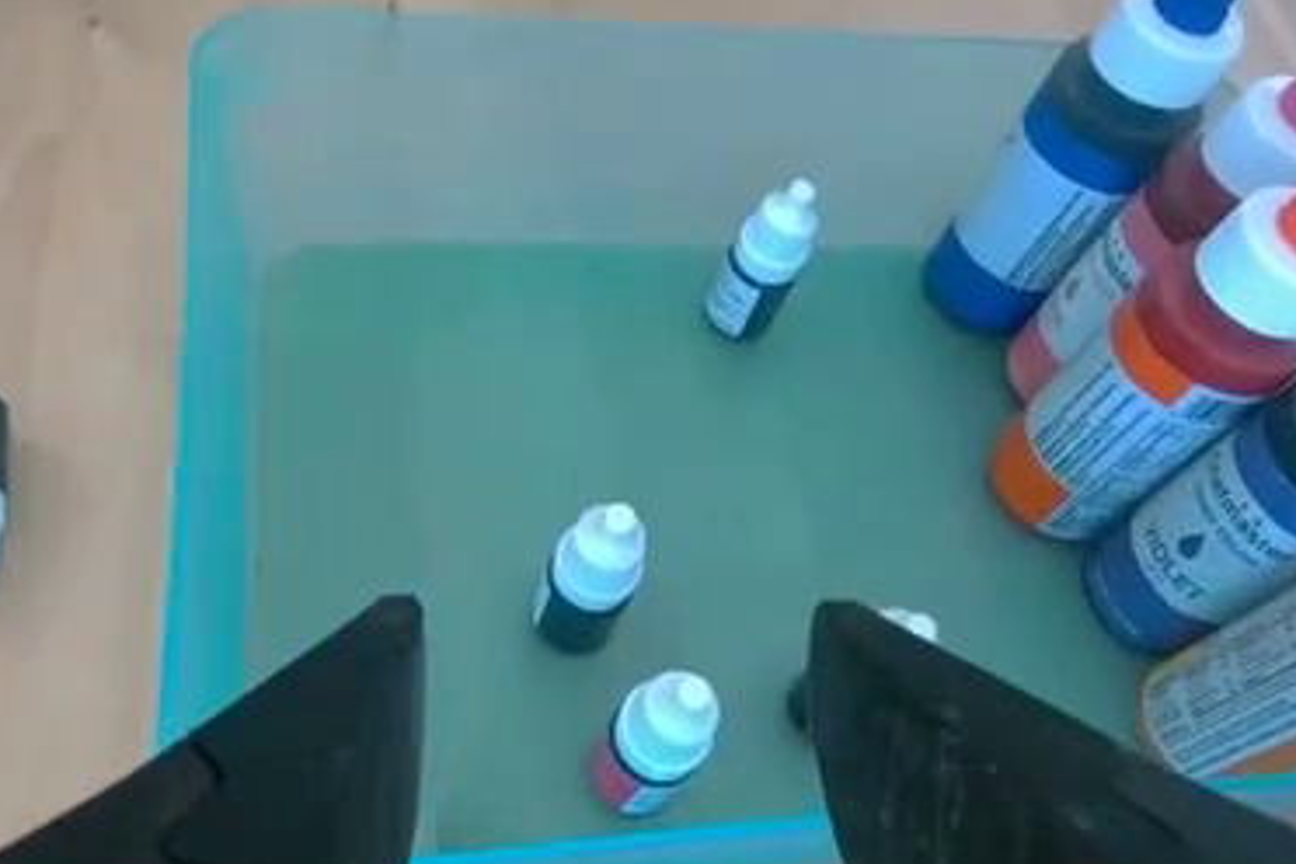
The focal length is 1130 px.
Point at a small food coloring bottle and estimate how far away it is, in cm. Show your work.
Position in the image: (649, 754)
Edge pixels: (620, 707), (687, 774)
Span in the image = sqrt((687 - 620)^2 + (774 - 707)^2) = 95 px
True span ≈ 1.7 cm
Depth = focal length * true span / span in the image = 1130 * 1.7 / 95 = 20.2 cm
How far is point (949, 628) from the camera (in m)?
0.267
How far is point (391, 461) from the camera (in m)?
0.270
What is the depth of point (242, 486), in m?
0.259
